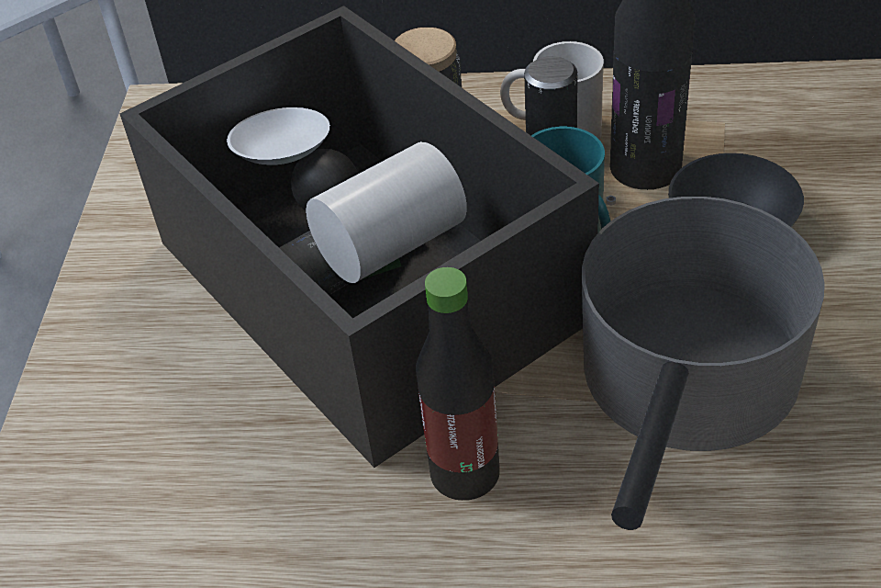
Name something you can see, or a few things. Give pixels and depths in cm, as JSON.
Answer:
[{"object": "bottle", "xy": [457, 393], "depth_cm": 91.3}, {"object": "ball", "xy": [319, 174], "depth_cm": 115.3}]

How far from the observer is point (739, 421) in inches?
39.46

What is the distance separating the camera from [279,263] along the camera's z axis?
982mm

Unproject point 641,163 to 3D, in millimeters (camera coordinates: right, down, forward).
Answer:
(206, -134, 1241)

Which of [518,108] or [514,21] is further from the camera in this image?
[514,21]

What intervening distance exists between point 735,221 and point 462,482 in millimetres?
343

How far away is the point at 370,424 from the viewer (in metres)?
1.00

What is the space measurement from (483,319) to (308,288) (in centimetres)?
15.7

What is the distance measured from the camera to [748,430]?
101.6cm

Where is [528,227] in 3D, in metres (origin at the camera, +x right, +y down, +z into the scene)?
(0.072, -0.055, 0.991)

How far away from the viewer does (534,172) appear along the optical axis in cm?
107.2

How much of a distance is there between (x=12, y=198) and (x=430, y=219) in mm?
1751

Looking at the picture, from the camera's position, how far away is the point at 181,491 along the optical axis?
40.99 inches

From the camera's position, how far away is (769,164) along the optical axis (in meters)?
1.22

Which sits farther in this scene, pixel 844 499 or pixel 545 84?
pixel 545 84

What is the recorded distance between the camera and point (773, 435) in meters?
1.03

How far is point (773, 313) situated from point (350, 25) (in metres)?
0.51
